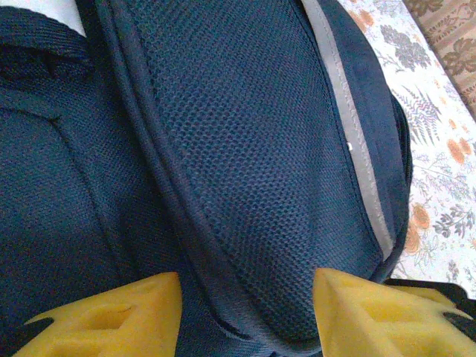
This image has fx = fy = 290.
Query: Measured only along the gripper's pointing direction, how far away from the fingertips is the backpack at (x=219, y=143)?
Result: It's 0.7 inches.
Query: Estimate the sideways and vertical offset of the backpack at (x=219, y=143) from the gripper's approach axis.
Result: It's 0.3 inches to the left and 1.7 inches up in the gripper's frame.
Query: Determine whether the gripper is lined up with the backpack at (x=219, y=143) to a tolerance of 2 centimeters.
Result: No.
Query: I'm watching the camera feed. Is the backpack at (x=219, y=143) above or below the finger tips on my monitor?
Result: In the image, the backpack at (x=219, y=143) is above the finger tips.
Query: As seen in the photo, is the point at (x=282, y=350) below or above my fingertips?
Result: In the photo, the point at (x=282, y=350) is below the fingertips.
